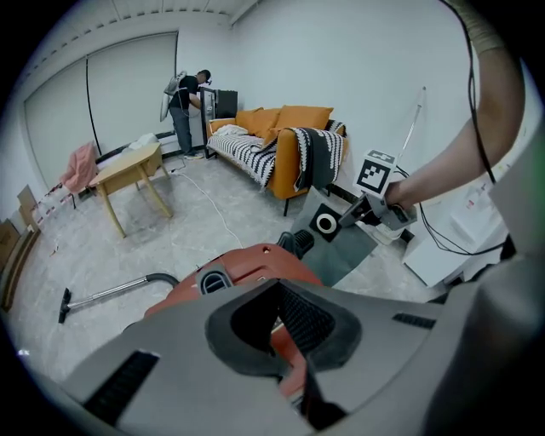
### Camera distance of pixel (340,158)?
858 millimetres, roughly.

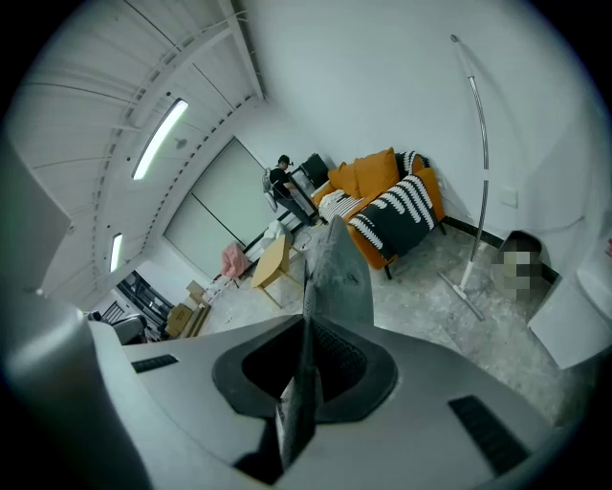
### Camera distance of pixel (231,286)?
3718 millimetres, roughly.

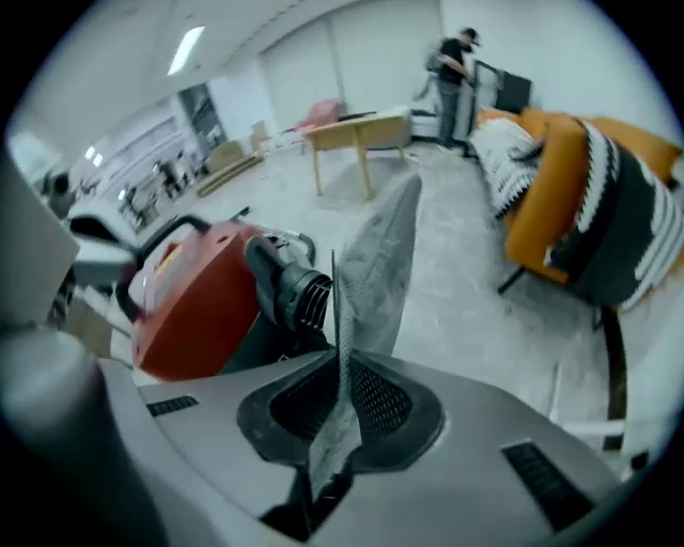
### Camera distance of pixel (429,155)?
1431 millimetres, roughly.

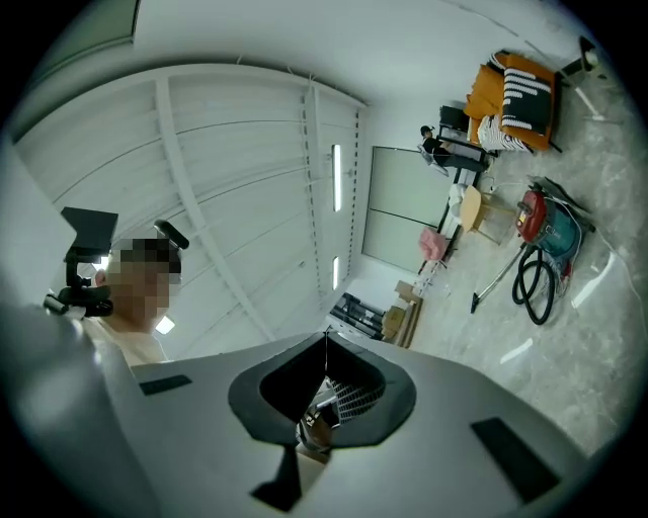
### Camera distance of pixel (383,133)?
2880 millimetres, roughly.

